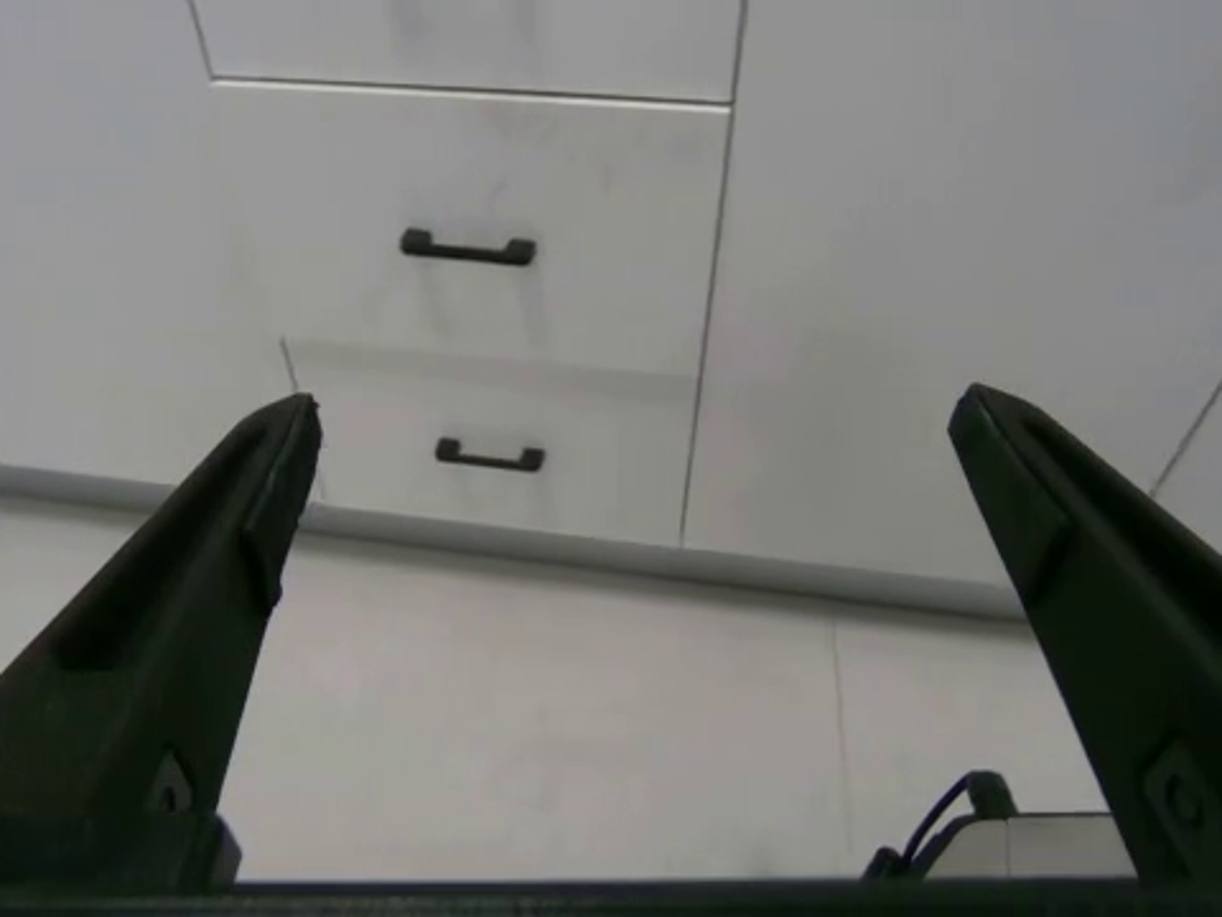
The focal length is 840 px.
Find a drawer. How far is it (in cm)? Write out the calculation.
Pixel: (650, 49)
Edges: (207, 50), (734, 50)
Size in the image = 734 - 207 = 527 px
Real size ~ 36.0 cm
Distance from the camera = focal length * real size / size in the image = 840 * 36.0 / 527 = 57.4 cm
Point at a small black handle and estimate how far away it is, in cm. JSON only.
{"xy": [418, 245], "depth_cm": 61.9}
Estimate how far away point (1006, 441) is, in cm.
11.5
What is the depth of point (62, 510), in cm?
96.3
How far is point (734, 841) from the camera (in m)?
0.692
